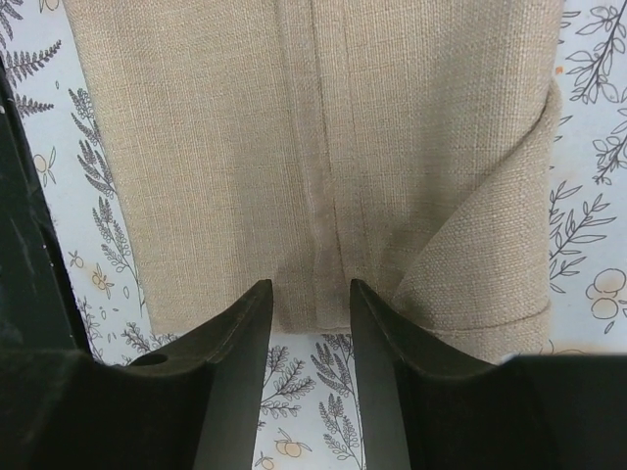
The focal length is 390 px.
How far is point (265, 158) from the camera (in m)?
0.150
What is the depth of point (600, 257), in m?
0.129
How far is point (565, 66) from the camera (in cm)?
11.7
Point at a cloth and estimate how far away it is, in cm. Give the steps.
Pixel: (310, 146)
Opposite edges: (115, 180), (547, 180)
Apparent span = 547 - 115 = 432 px
Real span: about 15.7 cm
Depth = focal length * real span / apparent span = 390 * 15.7 / 432 = 14.2 cm
